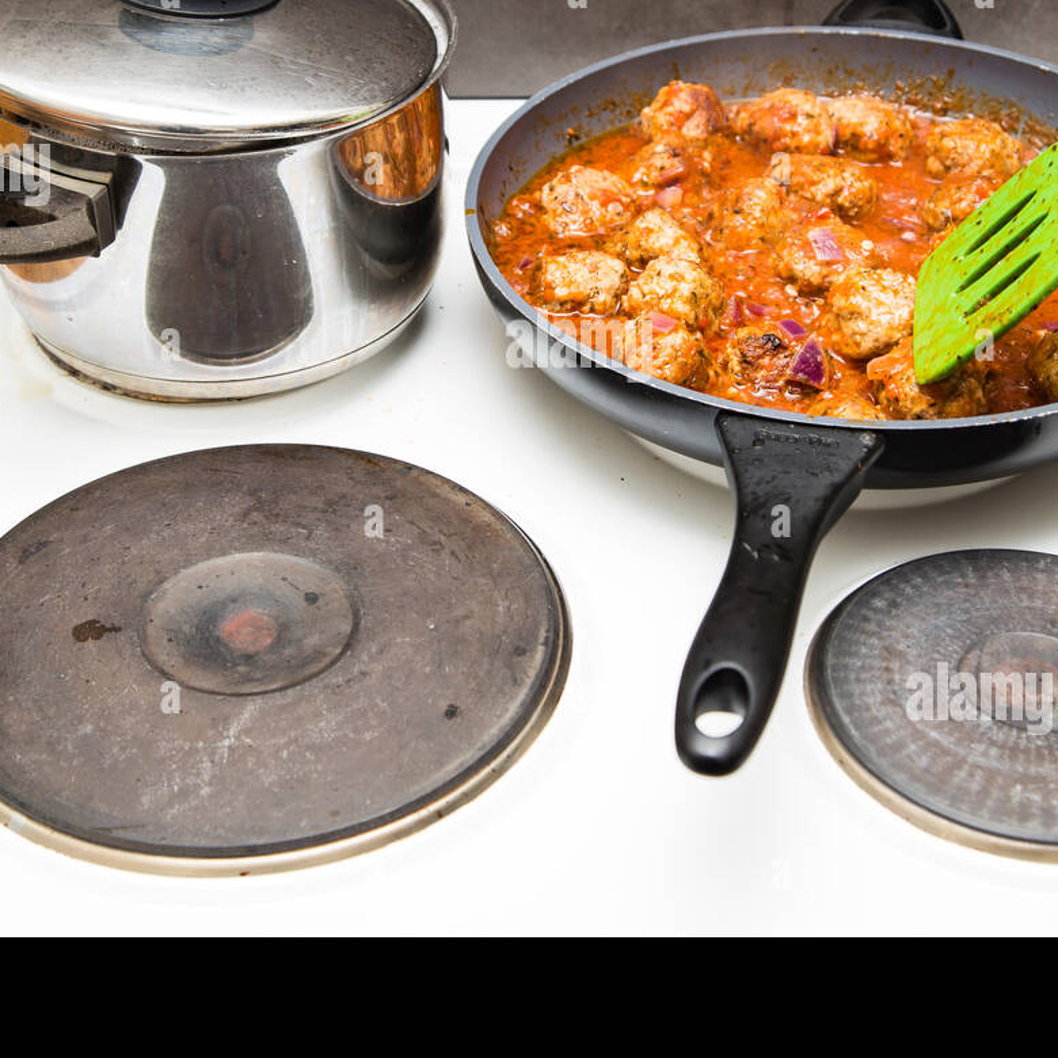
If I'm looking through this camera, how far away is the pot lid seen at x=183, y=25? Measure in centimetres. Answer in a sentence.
The distance between the lens and the pot lid seen at x=183, y=25 is 73.5 centimetres.
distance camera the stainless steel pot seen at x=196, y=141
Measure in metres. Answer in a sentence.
The depth of the stainless steel pot seen at x=196, y=141 is 0.709 metres.
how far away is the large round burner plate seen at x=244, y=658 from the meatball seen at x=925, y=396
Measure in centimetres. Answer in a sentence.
The meatball seen at x=925, y=396 and the large round burner plate seen at x=244, y=658 sit about 25.0 centimetres from each other.
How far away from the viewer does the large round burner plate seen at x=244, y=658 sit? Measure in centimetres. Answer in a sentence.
In this image, the depth of the large round burner plate seen at x=244, y=658 is roughly 69.1 centimetres.
